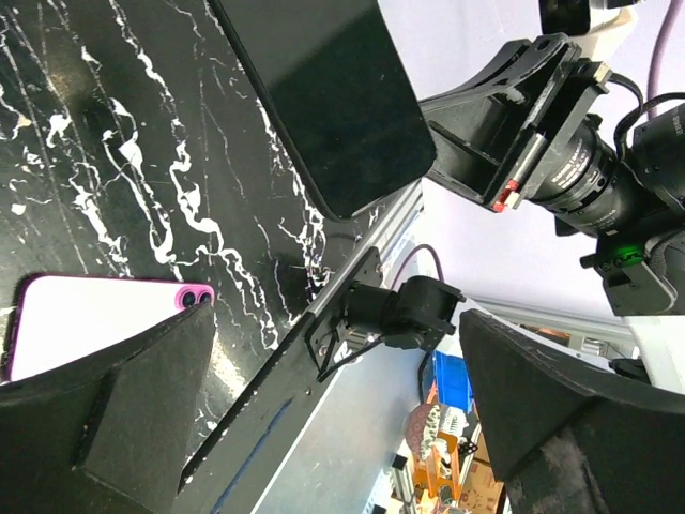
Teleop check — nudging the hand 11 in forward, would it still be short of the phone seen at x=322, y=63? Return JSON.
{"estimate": false}
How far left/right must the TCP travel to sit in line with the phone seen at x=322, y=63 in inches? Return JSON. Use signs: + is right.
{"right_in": -0.4}
